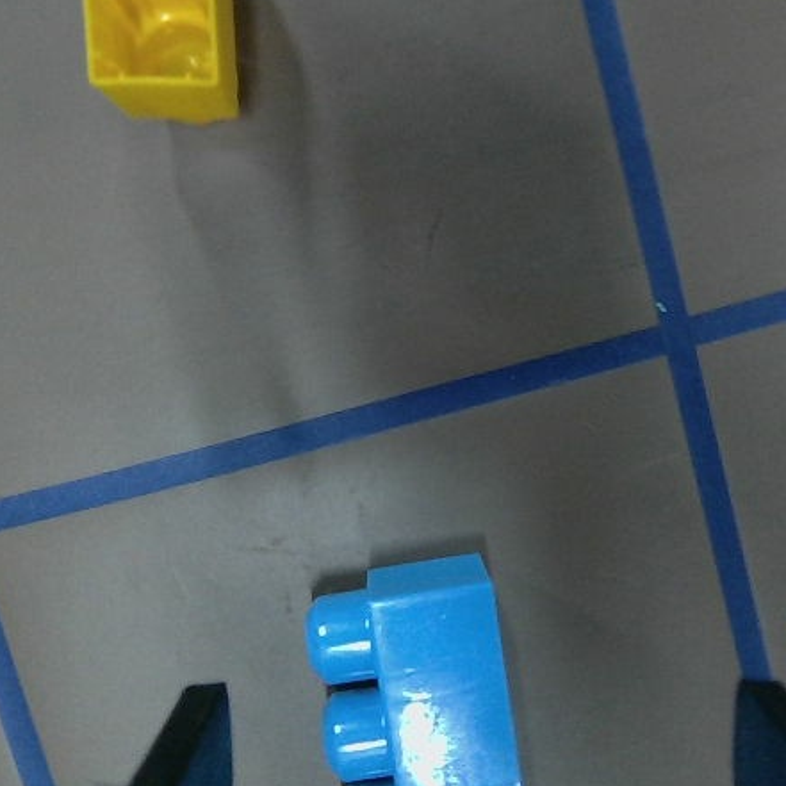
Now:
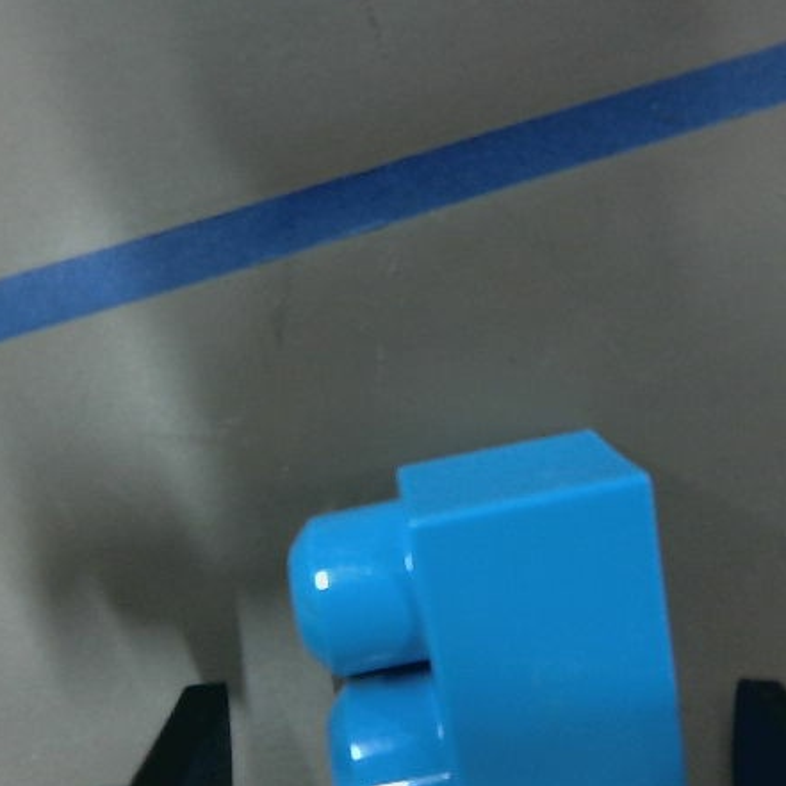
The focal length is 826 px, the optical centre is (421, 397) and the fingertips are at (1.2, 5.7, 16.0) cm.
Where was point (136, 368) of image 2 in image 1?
[227, 509]
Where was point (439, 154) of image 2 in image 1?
[394, 400]
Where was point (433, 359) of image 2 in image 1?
[389, 510]
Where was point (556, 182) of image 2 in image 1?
[457, 416]
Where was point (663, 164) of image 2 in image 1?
[516, 409]
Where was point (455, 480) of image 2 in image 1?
[397, 578]
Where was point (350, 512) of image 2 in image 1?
[339, 594]
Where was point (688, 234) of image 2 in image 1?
[532, 446]
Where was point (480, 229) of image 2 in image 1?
[415, 440]
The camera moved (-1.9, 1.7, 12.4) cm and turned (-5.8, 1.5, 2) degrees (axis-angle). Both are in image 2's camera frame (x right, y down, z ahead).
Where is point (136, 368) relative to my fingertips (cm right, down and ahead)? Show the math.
Same point in image 1: (227, 509)
Lens distortion: small
Without the rotation = (227, 509) rotated by (5.8, -1.5, -2) degrees = (208, 432)
Parallax in x = 208 - 136 = 72 px
Pixels from centre = 208 - 421 = -213 px
Depth = (focal length * move right - pixels from centre * move ahead) / parallax = (826 * (-1.9) - (-213) * 12.4) / 72 = (-1569.4 - (-2641.2)) / 72 = 1071.8 / 72 = 14.9 cm
Right of the camera = (x - centre x) * depth / focal length = (136 - 421) * 14.9 / 826 = -5.1 cm
Down from the camera = (y - centre y) * depth / focal length = (368 - 397) * 14.9 / 826 = -0.5 cm
Offset = (right, down, depth) - fingertips = (-5.1, -0.5, 14.9) - (1.2, 5.7, 16.0) = (-6.3, -6.2, -1.1) cm
Would the fingertips close on that exact spot? no
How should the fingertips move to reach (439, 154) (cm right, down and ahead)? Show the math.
Same point in image 1: (394, 400)
Lens distortion: small
Without the rotation = (394, 400) rotated by (5.8, -1.5, -2) degrees = (371, 317)
Parallax in y = 317 - 154 = 163 px
Pixels from centre = 317 - 397 = -80 px
Depth = (focal length * move down - pixels from centre * move ahead) / parallax = (826 * 1.7 - (-80) * 12.4) / 163 = (1404.2 - (-992)) / 163 = 2396.2 / 163 = 14.7 cm
Right of the camera = (x - centre x) * depth / focal length = (439 - 421) * 14.7 / 826 = 0.3 cm
Down from the camera = (y - centre y) * depth / focal length = (154 - 397) * 14.7 / 826 = -4.3 cm
Offset = (right, down, depth) - fingertips = (0.3, -4.3, 14.7) - (1.2, 5.7, 16.0) = (-0.9, -10.0, -1.3) cm
Would the fingertips close on that exact spot? no
